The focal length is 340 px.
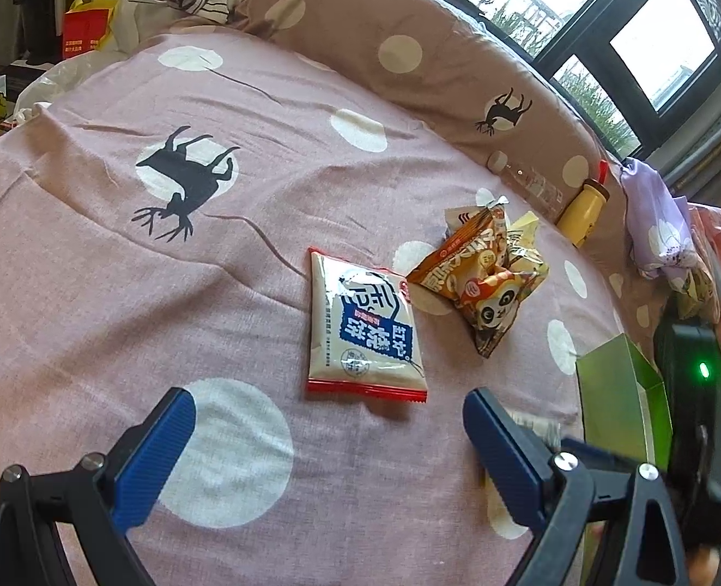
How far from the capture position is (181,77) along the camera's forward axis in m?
0.232

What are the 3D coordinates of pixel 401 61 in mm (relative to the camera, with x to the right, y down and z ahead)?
(73, -366, 436)

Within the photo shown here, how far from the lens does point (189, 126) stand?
0.209 metres

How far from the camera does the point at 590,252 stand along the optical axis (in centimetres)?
61.4

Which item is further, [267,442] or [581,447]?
[581,447]

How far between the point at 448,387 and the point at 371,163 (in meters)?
0.201

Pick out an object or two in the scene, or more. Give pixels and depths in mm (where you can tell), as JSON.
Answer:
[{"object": "brown dotted pillow", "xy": [386, 23], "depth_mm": 395}, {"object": "yellow bottle", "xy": [582, 210], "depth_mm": 541}, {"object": "clear plastic bottle", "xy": [528, 179]}]

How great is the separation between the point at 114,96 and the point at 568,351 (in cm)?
52.4

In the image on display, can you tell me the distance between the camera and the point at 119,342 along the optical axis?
12.2 centimetres

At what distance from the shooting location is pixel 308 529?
4.93 inches

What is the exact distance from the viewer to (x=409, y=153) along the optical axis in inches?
13.88

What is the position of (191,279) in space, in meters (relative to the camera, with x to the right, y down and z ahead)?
(-0.086, -0.007, 0.155)

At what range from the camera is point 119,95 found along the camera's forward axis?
0.186 m

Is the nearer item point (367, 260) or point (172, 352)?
point (172, 352)

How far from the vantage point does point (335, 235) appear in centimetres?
23.3

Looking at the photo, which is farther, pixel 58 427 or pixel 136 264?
pixel 136 264

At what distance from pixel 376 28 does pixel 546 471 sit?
22.21 inches

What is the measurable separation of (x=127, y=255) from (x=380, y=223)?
0.188 m
